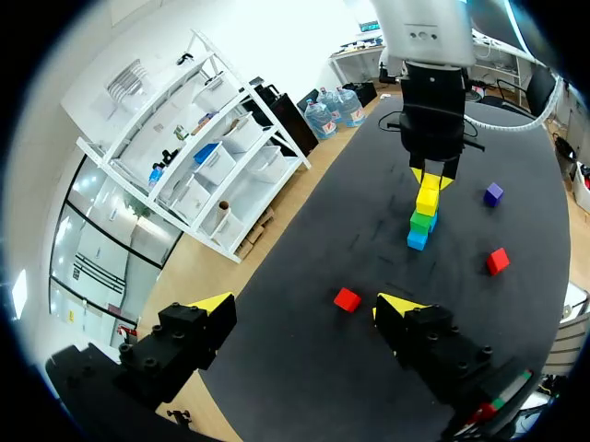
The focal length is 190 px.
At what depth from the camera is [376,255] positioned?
0.335m

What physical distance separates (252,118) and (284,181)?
24.10 inches

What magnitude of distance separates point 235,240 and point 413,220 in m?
1.459

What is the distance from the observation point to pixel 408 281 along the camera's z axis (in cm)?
27.8

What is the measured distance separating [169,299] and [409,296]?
260.2 centimetres

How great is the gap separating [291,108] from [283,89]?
14.90 inches

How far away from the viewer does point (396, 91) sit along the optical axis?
158.5 cm

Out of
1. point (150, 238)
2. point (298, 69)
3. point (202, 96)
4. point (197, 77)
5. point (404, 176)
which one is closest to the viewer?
point (404, 176)

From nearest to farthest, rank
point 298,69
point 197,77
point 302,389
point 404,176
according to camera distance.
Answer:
point 302,389 → point 404,176 → point 197,77 → point 298,69

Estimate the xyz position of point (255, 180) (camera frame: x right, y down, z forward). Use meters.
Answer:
(-0.453, -0.425, 1.753)

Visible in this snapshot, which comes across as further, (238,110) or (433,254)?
(238,110)

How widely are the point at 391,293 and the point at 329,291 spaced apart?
0.114 m

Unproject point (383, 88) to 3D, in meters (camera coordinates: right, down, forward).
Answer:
(0.946, -1.619, 1.739)

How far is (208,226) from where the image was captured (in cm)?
142.5

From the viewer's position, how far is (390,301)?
0.091m

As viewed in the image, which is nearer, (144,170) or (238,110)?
(144,170)

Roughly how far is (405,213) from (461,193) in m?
0.134

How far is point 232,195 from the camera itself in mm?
1798

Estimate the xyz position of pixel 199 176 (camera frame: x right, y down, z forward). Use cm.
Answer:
(-76.5, -35.9, 124.4)

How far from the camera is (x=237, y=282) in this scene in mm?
1465

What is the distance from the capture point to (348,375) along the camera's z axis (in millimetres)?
239

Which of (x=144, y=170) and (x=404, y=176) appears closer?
(x=404, y=176)

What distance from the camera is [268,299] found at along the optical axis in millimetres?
398
